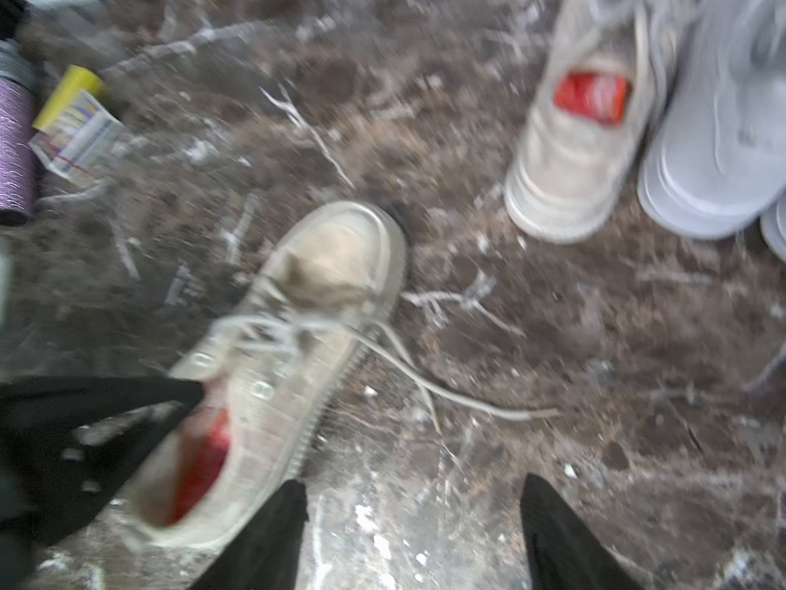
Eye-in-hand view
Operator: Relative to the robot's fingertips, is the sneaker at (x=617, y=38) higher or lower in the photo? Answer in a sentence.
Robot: The sneaker at (x=617, y=38) is higher in the photo.
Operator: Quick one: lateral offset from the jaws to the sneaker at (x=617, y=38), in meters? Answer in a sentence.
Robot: The lateral offset of the sneaker at (x=617, y=38) from the gripper fingertips is 0.126 meters to the right.
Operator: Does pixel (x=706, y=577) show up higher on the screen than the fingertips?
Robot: No.
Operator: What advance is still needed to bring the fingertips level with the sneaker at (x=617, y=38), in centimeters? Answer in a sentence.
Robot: Measured along the approach axis, the fingertips are short of the sneaker at (x=617, y=38) by 18.8 centimeters.
